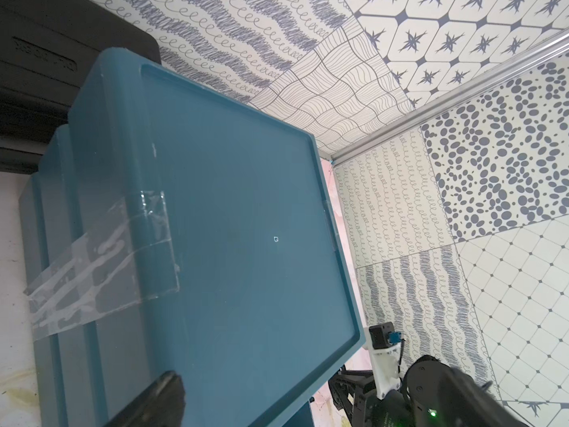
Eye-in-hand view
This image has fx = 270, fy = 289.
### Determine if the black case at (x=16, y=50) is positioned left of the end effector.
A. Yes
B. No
A

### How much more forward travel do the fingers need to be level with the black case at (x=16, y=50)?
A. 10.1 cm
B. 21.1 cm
B

